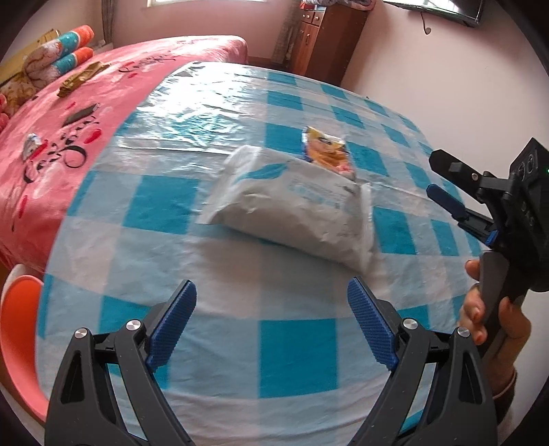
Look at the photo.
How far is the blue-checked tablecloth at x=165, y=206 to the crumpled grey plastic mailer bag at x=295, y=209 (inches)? about 4.1 inches
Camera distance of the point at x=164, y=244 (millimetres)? about 139 millimetres
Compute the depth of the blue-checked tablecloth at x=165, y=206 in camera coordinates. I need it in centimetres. about 15.5 centimetres
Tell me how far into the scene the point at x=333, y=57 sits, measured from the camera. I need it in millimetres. about 1157 millimetres
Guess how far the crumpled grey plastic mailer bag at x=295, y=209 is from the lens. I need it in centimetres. about 15.1 centimetres
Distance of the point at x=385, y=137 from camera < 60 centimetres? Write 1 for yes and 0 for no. 1
